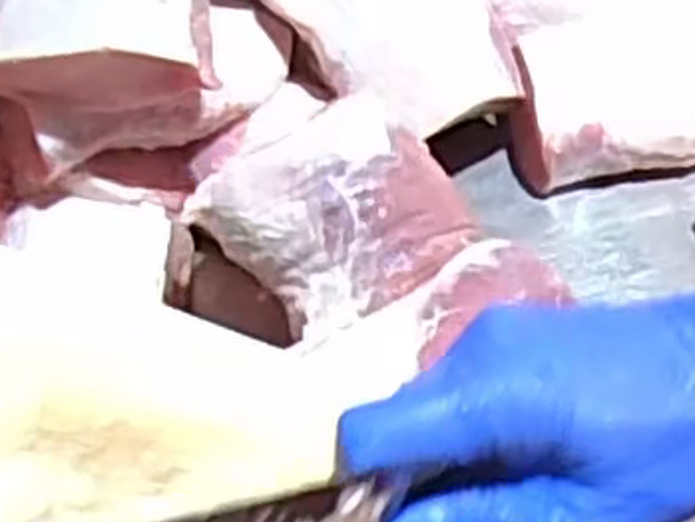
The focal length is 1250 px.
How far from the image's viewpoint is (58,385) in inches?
20.96

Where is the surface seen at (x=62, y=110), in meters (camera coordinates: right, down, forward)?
(-0.165, -0.088, 0.739)

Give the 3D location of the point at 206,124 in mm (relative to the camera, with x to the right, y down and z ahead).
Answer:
(-89, -86, 794)

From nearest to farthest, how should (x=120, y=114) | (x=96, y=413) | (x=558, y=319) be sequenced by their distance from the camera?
(x=558, y=319) < (x=96, y=413) < (x=120, y=114)

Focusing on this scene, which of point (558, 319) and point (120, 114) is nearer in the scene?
point (558, 319)

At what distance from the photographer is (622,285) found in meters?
0.749

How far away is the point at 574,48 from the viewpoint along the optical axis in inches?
31.88

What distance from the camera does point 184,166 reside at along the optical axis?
801 mm

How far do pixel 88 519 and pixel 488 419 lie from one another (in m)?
0.202

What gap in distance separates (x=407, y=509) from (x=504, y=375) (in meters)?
0.050

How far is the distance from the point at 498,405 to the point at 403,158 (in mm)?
359

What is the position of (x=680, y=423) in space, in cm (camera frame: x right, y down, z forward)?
(9.5, 4.6, 35.3)

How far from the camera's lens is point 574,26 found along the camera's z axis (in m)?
0.821

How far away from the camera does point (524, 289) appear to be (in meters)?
0.669

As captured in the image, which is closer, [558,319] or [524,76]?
[558,319]

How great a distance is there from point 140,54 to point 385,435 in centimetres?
39.2

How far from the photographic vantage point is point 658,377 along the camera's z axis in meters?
0.357

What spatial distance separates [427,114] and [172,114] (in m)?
0.156

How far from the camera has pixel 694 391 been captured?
1.170 feet

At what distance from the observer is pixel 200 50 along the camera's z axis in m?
0.724

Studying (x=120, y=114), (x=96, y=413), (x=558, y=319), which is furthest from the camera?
(x=120, y=114)

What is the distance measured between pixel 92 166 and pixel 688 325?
0.487 meters
